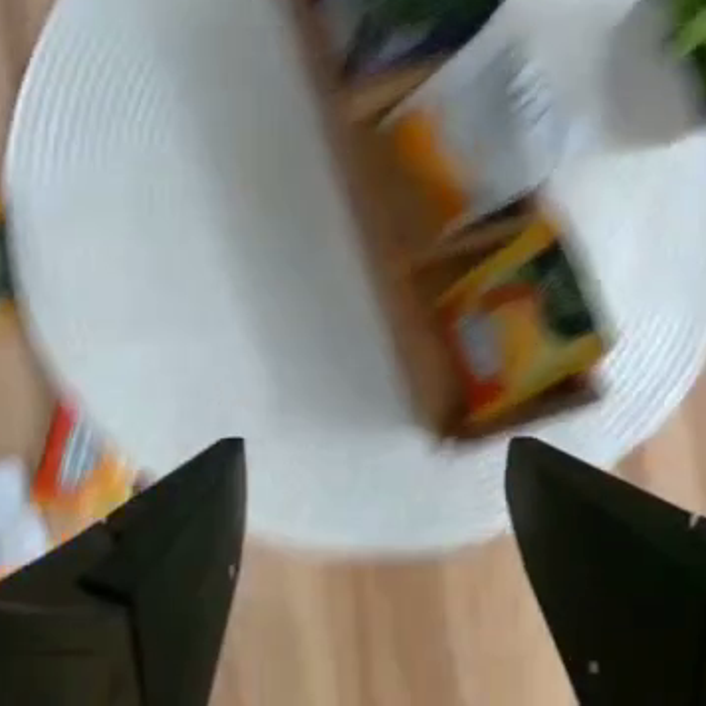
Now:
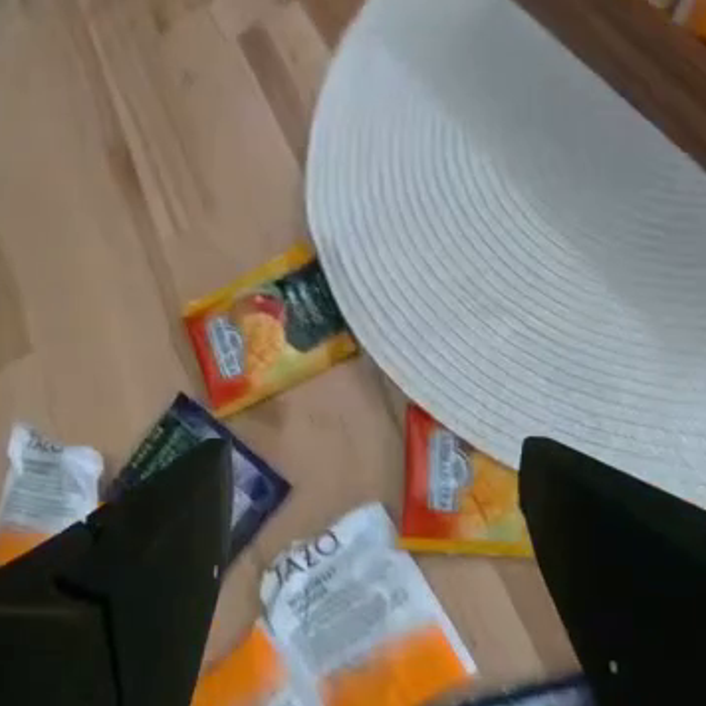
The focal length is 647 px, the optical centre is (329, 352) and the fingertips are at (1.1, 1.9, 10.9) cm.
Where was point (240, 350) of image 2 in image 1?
out of view
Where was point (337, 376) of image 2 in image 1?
[1, 341]
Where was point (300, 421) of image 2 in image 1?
out of view
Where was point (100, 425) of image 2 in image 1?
out of view
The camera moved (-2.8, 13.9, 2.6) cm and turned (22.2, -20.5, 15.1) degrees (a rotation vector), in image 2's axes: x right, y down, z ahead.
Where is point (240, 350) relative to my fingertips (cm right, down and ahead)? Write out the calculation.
In image 1: out of view, so can't triangulate
Depth by eye ≈ 32.2 cm
Right of the camera = (x - centre x) × depth / focal length = (240 - 329) × 32.2 / 647 = -4.4 cm
Down from the camera = (y - centre y) × depth / focal length = (350 - 352) × 32.2 / 647 = -0.1 cm
From the fingertips = (right, down, depth) - fingertips = (-4.4, -0.1, 32.2) - (1.1, 1.9, 10.9) = (-5.5, -2.0, 21.3) cm
Between the fingers? no
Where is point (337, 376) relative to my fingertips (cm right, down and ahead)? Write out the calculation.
In image 1: (1, 341)
Lens distortion: small
Corrected for the turn = (1, 341) rotated by (-22.2, 20.5, -15.1) degrees = (282, 647)
Shift in y = 647 - 376 = 271 px
Pixels from centre = 647 - 352 = 295 px
Depth = (focal length × move down - pixels from centre × move ahead) / shift = (647 × 13.9 - 295 × 2.6) / 271 = (8993.3 - 767) / 271 = 8226.3 / 271 = 30.4 cm
Right of the camera = (x - centre x) × depth / focal length = (337 - 329) × 30.4 / 647 = 0.4 cm
Down from the camera = (y - centre y) × depth / focal length = (376 - 352) × 30.4 / 647 = 1.1 cm
From the fingertips = (right, down, depth) - fingertips = (0.4, 1.1, 30.4) - (1.1, 1.9, 10.9) = (-0.7, -0.8, 19.5) cm
Between the fingers? no
